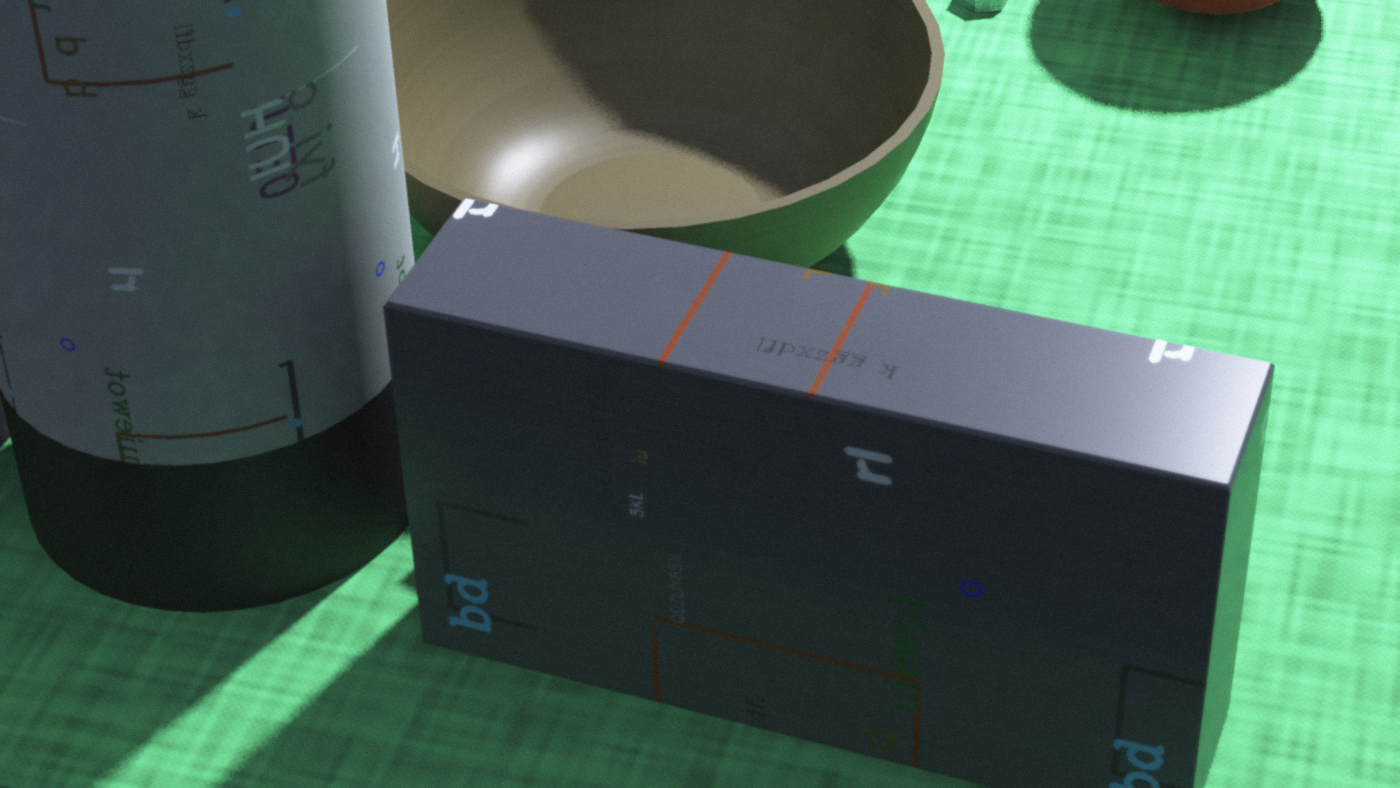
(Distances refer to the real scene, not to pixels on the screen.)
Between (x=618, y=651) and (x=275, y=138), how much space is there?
120 millimetres

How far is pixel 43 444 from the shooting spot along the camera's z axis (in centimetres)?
56.8

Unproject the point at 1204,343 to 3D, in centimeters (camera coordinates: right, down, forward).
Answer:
(11.4, -1.1, 64.3)

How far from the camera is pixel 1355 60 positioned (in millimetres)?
733

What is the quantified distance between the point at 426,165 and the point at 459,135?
19 mm

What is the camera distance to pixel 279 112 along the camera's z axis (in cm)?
51.7

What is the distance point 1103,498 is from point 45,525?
0.754 ft

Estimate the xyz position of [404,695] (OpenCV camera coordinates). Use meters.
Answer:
(-0.059, 0.060, 0.563)

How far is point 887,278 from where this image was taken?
2.183ft

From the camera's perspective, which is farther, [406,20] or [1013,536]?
[406,20]

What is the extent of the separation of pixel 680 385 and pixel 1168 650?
98 millimetres

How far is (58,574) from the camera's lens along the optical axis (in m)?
0.593

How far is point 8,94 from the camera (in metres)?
0.508

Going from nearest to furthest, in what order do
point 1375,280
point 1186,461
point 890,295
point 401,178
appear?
1. point 1186,461
2. point 890,295
3. point 401,178
4. point 1375,280

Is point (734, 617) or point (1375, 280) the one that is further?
point (1375, 280)

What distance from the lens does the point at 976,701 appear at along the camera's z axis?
1.726 ft

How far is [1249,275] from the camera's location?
26.09 inches
